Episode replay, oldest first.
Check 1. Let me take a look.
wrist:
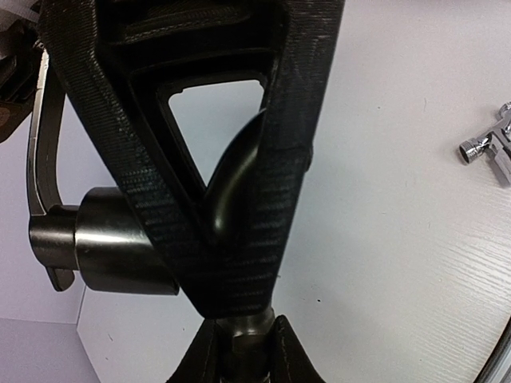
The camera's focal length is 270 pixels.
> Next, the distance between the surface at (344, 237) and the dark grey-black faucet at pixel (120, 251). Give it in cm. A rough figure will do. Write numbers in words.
Twenty-three centimetres.
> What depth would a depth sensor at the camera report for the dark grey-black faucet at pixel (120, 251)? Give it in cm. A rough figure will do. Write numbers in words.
Seven centimetres.
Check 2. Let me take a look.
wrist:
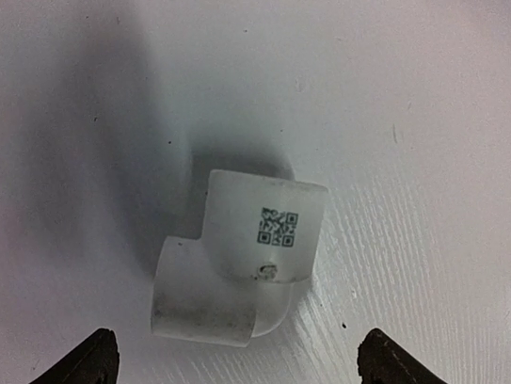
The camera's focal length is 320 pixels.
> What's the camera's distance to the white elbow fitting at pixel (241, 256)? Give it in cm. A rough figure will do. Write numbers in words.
Nine centimetres.
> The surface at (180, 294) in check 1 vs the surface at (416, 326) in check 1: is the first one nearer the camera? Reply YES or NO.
NO.
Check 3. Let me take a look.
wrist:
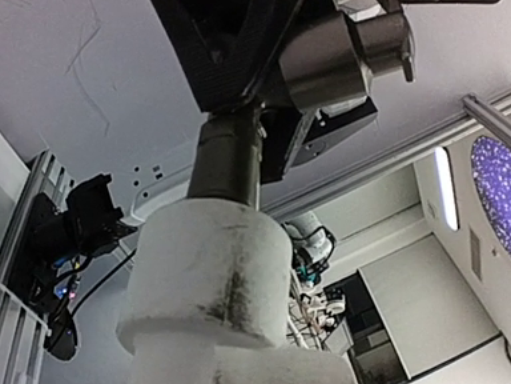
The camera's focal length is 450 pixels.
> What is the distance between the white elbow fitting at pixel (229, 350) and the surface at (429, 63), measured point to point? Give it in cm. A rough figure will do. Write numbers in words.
Seventy-six centimetres.
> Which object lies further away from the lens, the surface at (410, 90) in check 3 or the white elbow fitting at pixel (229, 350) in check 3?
The surface at (410, 90) in check 3.
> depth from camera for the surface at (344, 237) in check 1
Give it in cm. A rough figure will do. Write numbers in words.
Twenty-six centimetres.
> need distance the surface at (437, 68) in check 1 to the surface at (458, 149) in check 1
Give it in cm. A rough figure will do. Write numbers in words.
Ten centimetres.
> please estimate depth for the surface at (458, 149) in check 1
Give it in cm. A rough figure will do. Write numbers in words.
Twenty centimetres.
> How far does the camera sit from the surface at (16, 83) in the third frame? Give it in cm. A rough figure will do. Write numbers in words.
Sixty-one centimetres.
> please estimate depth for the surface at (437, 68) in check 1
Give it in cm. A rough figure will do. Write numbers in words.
Twenty-three centimetres.
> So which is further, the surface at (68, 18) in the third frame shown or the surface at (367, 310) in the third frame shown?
The surface at (367, 310) in the third frame shown.
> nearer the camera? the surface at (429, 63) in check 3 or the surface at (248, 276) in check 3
The surface at (248, 276) in check 3.
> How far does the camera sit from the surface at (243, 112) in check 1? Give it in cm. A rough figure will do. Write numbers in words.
Thirty-nine centimetres.
